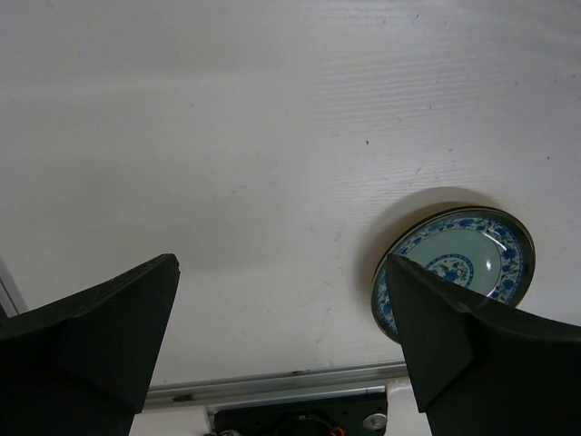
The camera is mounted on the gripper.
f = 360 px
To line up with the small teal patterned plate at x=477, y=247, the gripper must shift right.
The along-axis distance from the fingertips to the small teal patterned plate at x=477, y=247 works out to 9.9 centimetres.
